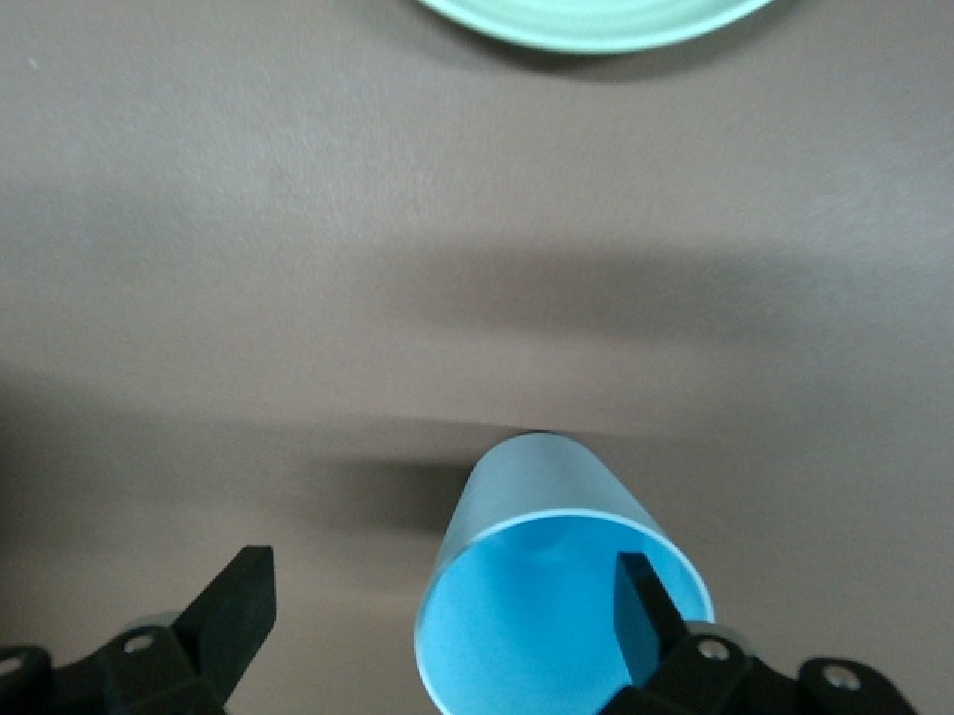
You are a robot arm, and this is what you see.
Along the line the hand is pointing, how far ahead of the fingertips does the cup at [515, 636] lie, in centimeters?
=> approximately 2.4 centimeters
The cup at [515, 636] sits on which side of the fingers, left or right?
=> right
